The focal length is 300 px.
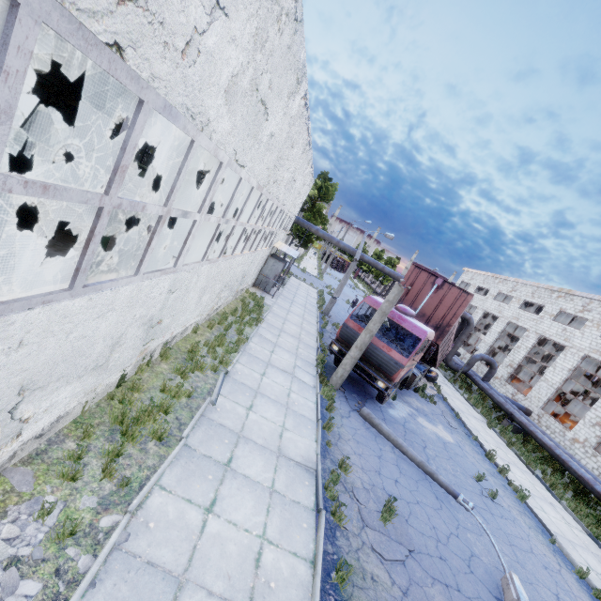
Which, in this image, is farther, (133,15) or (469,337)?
(469,337)

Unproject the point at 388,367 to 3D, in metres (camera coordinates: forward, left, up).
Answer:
(11.08, -3.24, -2.48)

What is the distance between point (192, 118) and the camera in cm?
390

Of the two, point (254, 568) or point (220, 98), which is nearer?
point (220, 98)

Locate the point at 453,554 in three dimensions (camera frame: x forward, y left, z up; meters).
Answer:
(6.95, -3.53, -5.88)

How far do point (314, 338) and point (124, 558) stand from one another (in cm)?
1269

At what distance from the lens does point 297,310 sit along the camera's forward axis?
19.7 meters

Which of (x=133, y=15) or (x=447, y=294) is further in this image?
(x=447, y=294)

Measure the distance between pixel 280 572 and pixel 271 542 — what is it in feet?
1.42

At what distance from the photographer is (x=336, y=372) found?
11547 mm

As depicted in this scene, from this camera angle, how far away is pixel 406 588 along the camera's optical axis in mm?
5555

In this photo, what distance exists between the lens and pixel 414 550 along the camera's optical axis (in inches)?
252

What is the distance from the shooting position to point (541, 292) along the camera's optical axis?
28797 mm

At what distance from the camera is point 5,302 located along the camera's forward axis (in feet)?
9.12

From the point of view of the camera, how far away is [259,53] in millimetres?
4668

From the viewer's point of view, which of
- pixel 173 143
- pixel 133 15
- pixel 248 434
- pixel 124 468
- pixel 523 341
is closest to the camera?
pixel 133 15

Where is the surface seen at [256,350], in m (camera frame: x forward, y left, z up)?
(11.27, 1.64, -1.88)

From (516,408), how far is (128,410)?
81.3 feet

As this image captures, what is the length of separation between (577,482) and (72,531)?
857 inches

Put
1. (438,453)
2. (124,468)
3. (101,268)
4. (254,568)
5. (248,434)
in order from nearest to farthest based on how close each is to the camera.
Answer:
(254,568), (124,468), (248,434), (101,268), (438,453)

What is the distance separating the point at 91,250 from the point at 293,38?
207 inches

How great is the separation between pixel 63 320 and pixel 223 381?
17.4 feet

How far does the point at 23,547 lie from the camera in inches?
137
